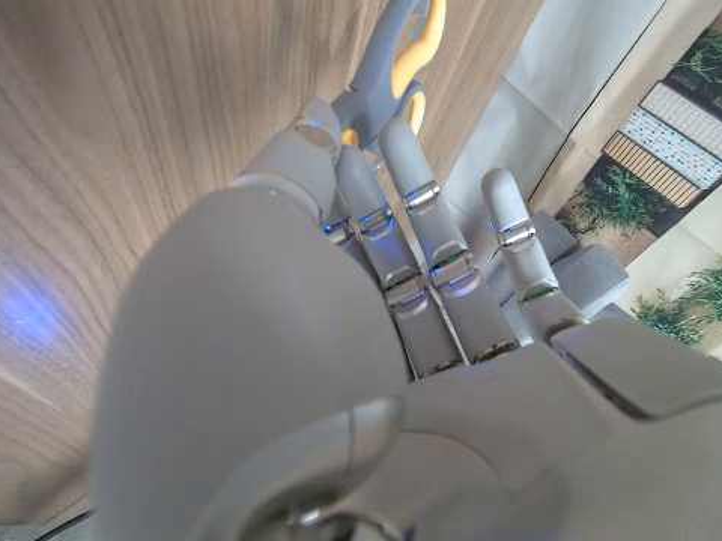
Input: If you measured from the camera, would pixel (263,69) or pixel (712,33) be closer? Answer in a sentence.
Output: I'd say pixel (263,69).
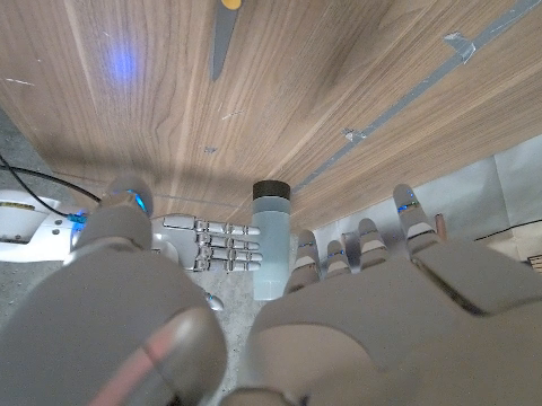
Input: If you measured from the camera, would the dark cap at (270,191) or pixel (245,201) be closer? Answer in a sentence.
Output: I'd say the dark cap at (270,191).
